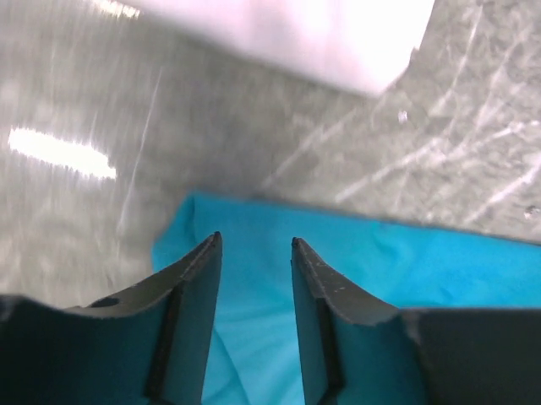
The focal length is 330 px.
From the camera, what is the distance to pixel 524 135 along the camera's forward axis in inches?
9.62

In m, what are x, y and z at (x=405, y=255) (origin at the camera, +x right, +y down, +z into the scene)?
(0.103, 0.038, 0.249)

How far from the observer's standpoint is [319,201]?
0.213 metres

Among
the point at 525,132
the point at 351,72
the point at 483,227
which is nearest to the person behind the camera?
the point at 351,72

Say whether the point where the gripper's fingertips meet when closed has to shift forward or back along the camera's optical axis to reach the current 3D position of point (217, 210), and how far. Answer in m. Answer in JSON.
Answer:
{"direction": "forward", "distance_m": 0.043}

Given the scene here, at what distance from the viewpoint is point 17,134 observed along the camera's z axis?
0.148 meters

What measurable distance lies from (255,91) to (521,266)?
305mm

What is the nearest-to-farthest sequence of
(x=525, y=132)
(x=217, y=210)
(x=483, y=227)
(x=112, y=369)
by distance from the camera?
(x=112, y=369) → (x=217, y=210) → (x=525, y=132) → (x=483, y=227)

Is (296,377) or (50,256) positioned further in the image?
(296,377)

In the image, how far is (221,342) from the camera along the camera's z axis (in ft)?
0.764

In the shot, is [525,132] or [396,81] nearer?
[396,81]

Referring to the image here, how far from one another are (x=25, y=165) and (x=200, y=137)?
3.26 inches

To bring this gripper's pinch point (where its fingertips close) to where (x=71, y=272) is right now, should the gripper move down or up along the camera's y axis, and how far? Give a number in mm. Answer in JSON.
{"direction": "down", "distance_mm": 20}

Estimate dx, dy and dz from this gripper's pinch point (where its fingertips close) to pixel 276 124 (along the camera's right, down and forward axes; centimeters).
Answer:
(1.0, -6.2, 3.4)

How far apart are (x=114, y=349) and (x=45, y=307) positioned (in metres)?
0.017

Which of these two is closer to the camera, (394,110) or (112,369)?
(112,369)

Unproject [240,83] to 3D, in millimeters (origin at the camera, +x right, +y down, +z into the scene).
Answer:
(-15, -62, 168)

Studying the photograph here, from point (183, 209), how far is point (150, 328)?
0.422ft

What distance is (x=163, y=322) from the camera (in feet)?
0.231

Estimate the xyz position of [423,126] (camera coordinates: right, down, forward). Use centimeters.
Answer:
(10.0, -5.1, 21.3)

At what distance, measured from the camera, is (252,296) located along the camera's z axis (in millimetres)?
220

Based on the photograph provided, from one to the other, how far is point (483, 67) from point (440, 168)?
0.223 ft

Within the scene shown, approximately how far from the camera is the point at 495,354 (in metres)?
0.031

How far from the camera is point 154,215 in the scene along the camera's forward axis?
184 mm

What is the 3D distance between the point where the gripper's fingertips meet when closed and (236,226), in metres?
0.051

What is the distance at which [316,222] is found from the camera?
0.214 m

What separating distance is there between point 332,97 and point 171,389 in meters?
0.162
